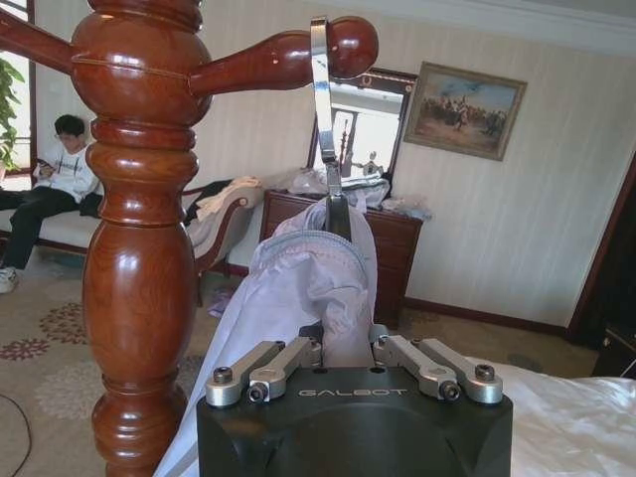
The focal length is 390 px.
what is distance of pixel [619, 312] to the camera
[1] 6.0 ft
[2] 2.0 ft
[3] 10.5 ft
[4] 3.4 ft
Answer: 3
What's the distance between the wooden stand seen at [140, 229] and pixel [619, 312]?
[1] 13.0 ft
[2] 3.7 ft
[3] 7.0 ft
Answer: 1
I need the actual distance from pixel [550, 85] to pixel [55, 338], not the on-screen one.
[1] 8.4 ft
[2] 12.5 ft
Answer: 2
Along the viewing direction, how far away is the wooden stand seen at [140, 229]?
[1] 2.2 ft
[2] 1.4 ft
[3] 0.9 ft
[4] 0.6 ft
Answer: 3
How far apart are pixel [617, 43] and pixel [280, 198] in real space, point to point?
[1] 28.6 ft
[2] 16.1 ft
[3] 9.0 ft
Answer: 3
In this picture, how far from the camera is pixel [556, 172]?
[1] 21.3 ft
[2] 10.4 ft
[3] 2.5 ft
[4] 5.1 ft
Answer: 2
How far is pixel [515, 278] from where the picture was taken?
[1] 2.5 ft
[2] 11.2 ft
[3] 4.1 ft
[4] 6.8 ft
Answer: 2
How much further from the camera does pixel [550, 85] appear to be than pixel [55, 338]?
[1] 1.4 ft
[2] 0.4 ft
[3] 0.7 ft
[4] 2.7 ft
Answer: 4
